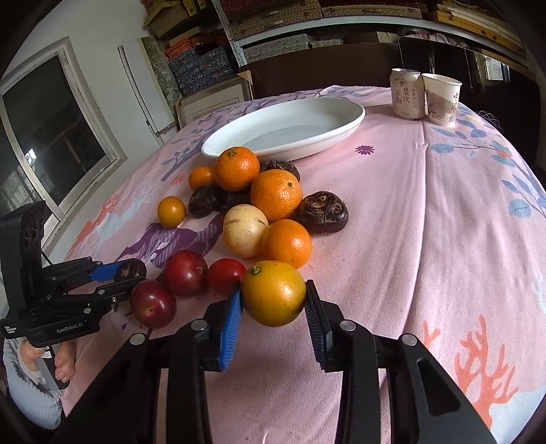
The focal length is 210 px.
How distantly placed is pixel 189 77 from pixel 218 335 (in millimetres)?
1729

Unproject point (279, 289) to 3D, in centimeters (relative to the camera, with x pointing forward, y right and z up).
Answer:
(9.2, 0.2, -2.5)

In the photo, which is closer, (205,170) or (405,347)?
(405,347)

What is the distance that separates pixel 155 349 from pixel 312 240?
0.137 meters

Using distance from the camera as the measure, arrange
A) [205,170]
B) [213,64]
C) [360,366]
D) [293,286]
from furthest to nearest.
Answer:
[213,64] → [205,170] → [293,286] → [360,366]

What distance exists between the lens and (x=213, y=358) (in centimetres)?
5.9

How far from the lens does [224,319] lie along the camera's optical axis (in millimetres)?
77

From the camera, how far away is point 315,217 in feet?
0.524

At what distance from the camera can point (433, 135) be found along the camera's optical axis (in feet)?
0.710

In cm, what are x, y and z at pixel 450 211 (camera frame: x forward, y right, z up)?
(13.8, 15.7, 1.9)

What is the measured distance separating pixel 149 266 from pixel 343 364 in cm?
22.1

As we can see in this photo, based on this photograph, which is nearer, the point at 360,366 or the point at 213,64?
the point at 360,366

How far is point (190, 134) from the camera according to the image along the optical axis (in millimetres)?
533

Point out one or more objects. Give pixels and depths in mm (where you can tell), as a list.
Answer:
- yellow-orange citrus fruit [273, 291]: 91 mm
- pale yellow fruit [245, 230]: 150 mm
- paper cup [442, 97]
- drink can [405, 93]: 239 mm

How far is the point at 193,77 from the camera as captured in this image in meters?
1.156

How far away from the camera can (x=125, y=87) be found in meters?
0.887

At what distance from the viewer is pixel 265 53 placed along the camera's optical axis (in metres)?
0.899

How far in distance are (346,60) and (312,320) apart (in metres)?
1.191
